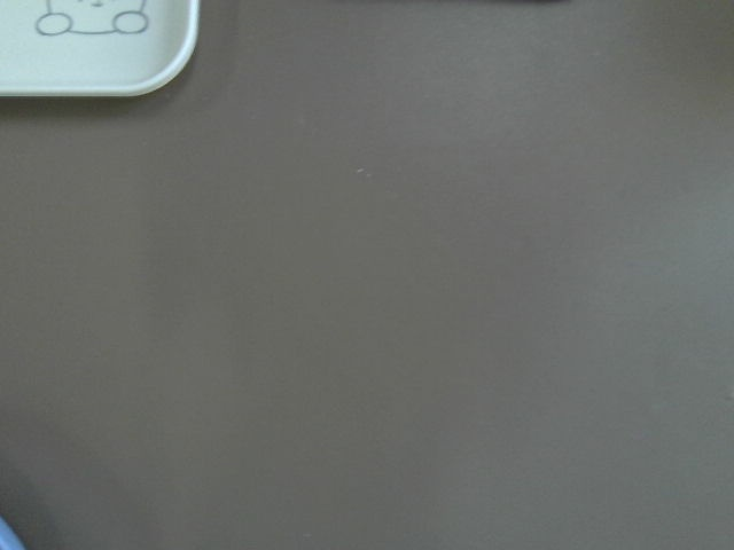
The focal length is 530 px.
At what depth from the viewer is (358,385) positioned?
9.96 inches

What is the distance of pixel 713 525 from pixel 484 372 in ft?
0.40

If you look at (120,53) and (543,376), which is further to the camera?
(120,53)

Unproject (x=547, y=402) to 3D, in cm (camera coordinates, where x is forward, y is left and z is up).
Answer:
(24.5, -8.3, -6.0)

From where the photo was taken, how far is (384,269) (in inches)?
10.09

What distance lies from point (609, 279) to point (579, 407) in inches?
2.42

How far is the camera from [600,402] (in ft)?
0.80

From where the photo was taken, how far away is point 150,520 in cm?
25.6

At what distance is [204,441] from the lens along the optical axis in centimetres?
25.7

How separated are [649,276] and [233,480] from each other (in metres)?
0.22

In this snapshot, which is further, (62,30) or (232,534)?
(62,30)

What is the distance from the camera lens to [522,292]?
9.87 inches

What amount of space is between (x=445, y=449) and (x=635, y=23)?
0.22m

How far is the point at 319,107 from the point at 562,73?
0.12 m

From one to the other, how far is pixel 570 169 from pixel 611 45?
0.06 metres

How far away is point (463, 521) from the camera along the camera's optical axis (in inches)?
9.60

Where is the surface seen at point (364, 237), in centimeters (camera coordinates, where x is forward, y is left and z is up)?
(25.8, 0.2, 1.7)

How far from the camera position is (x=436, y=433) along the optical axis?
248 millimetres

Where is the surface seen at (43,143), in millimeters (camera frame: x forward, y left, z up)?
(272, 167, 67)

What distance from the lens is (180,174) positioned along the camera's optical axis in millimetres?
266
